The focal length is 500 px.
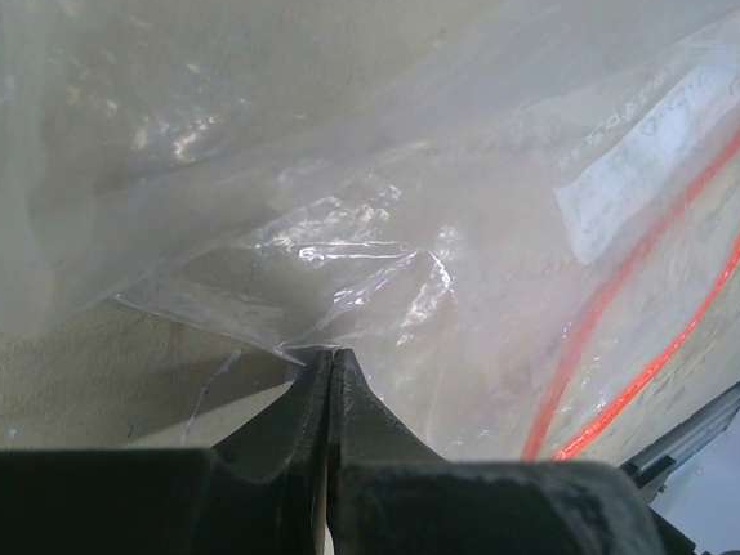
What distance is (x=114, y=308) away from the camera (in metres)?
0.106

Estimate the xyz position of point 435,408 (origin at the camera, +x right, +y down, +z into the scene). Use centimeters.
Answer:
(2.7, 5.4, 20.8)

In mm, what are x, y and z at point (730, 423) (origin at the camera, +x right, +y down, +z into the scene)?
(482, 195, 672)

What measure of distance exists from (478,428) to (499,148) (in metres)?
0.145

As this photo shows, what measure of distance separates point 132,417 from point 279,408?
1.87 inches

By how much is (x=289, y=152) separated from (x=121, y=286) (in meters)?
0.047

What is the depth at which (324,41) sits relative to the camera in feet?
0.345

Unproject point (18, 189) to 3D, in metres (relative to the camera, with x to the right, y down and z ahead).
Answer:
(-0.062, -0.016, 0.087)

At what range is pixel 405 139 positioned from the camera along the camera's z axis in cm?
13.1

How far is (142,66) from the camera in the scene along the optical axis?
87 mm

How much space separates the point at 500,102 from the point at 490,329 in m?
0.094

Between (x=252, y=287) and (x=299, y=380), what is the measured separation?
26mm

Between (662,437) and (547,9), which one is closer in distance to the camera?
(547,9)

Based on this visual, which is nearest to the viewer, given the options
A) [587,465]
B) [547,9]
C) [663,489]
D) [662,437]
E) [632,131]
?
[587,465]

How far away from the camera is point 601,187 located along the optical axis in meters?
0.200

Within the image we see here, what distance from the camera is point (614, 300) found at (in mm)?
265

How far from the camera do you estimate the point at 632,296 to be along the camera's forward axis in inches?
10.89

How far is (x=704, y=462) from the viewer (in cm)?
70.4

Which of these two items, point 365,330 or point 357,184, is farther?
point 365,330

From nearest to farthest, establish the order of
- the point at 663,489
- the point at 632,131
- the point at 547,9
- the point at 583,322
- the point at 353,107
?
1. the point at 353,107
2. the point at 547,9
3. the point at 632,131
4. the point at 583,322
5. the point at 663,489

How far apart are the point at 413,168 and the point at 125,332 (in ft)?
0.273

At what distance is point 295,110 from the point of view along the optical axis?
0.109 metres

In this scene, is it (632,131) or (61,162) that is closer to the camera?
(61,162)
